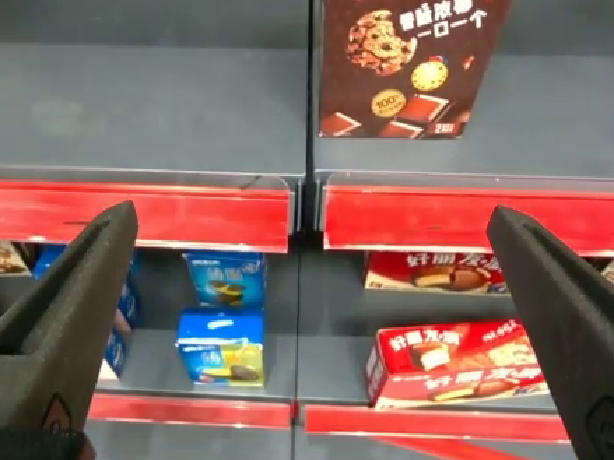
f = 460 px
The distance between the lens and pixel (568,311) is 9.3 centimetres.
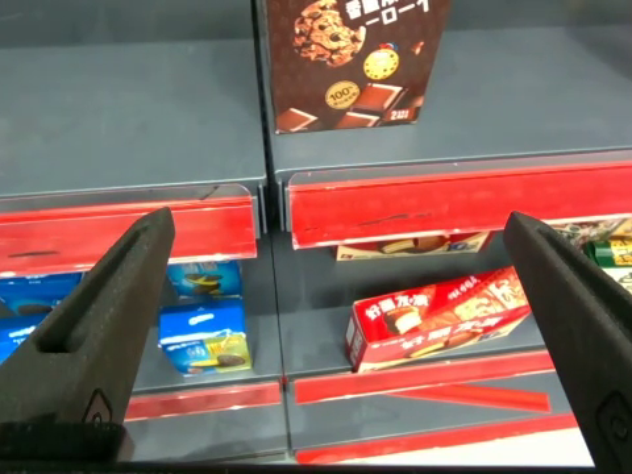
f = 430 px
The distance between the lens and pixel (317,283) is 69.8 centimetres.
